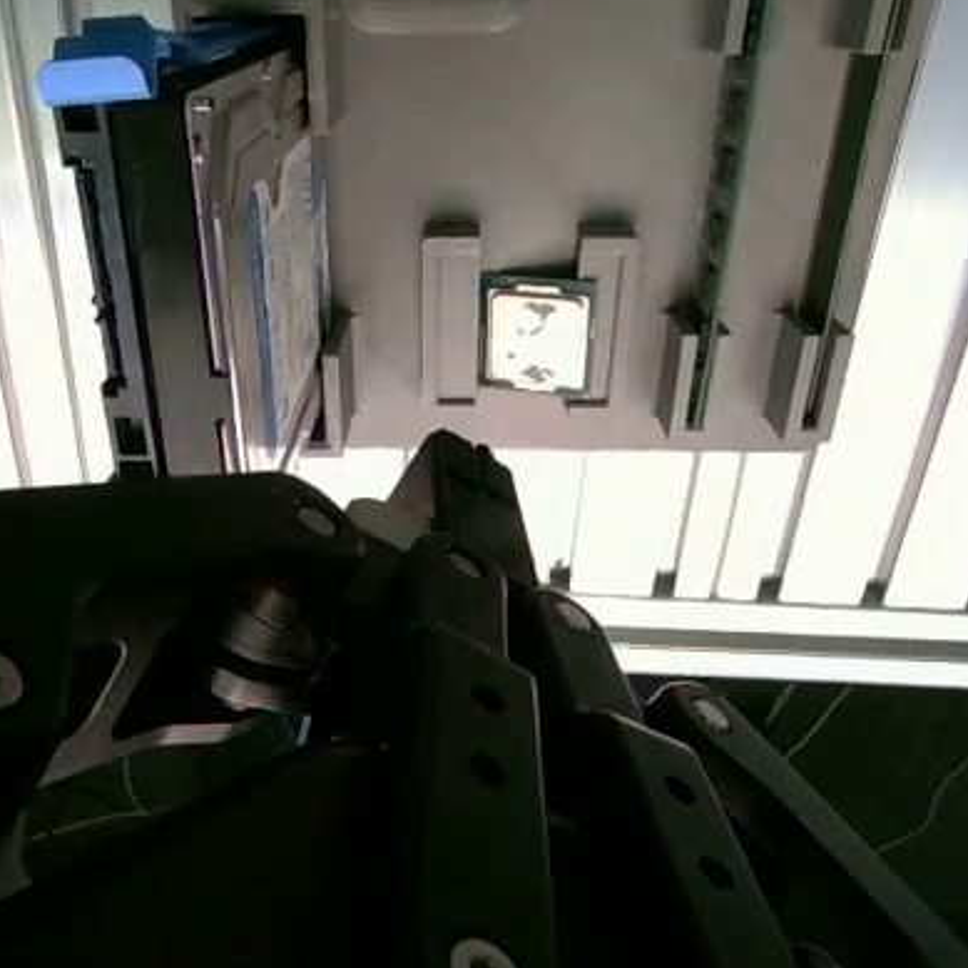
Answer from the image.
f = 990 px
Query: To bring the thin green memory strip horizontally closer to the disk, is moving it leftward in the image the wrong way?
Result: no
Query: Is the thin green memory strip the wrong answer to 'which is more to the left in this image, the thin green memory strip or the disk?'
Result: yes
Query: If this scene were split into depth-ordered layers for compositing, would the layer for the square processor chip seen at [536, 334] sit below the layer for the disk?
Result: yes
